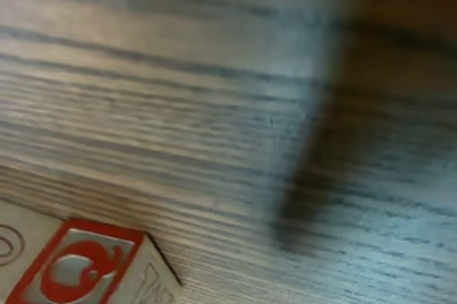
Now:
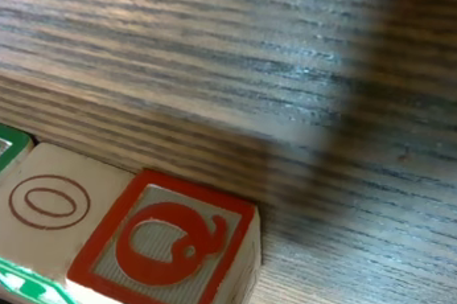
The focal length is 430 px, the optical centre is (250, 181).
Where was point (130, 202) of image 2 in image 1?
[55, 243]
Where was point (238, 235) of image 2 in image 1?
[129, 258]
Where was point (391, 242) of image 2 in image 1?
[242, 261]
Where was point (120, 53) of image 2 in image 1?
[22, 138]
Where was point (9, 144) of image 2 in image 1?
out of view
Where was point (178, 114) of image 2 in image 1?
[72, 176]
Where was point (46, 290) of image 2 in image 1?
out of view
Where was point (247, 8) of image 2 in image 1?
[85, 112]
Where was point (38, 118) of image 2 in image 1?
out of view
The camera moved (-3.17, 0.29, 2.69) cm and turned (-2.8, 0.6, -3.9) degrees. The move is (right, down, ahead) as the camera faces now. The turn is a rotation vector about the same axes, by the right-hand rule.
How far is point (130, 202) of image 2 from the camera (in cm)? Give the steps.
In image 1: (55, 243)
Lens distortion: small
Corrected for the turn = (55, 243) rotated by (2.8, -0.6, 3.9) degrees = (47, 208)
Disparity in x = 47 - 130 = -83 px
Pixels from centre = 47 - 250 = -203 px
Depth = (focal length × move right - pixels from centre × move ahead) / disparity = (430 × (-3.17) - (-203) × 2.69) / (-83) = (-1363.1 - (-546.07)) / (-83) = -817.03 / (-83) = 9.8 cm
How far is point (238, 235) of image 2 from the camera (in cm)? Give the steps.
In image 1: (129, 258)
Lens distortion: small
Corrected for the turn = (129, 258) rotated by (2.8, -0.6, 3.9) degrees = (121, 228)
Disparity in x = 121 - 238 = -117 px
Pixels from centre = 121 - 250 = -129 px
Depth = (focal length × move right - pixels from centre × move ahead) / disparity = (430 × (-3.17) - (-129) × 2.69) / (-117) = (-1363.1 - (-347.01)) / (-117) = -1016.09 / (-117) = 8.7 cm
